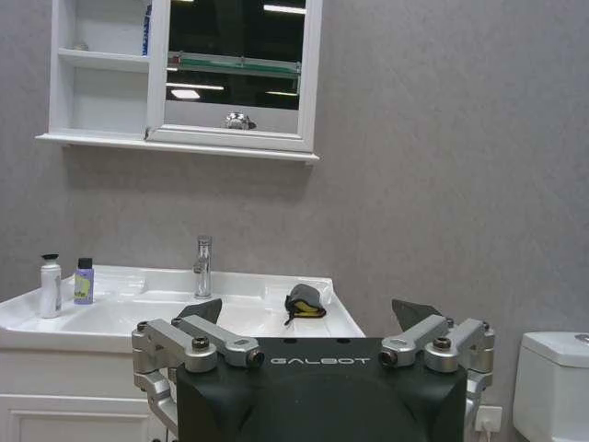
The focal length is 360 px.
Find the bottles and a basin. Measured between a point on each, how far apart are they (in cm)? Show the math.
Bottles: pixel (51, 286), depth ≈ 83.3 cm
Basin: pixel (139, 308), depth ≈ 103.3 cm
Difference in the image plane ≈ 15.9 cm
Depth difference = 103.3 − 83.3 = 20.0 cm
Total distance = √(difference in the image plane² + depth difference²) = √(15.9² + 20.0²) = 25.6 cm
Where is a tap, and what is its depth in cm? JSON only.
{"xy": [203, 262], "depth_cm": 108.0}
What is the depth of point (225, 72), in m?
1.053
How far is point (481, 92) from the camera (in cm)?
118.2
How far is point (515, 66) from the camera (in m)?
1.182
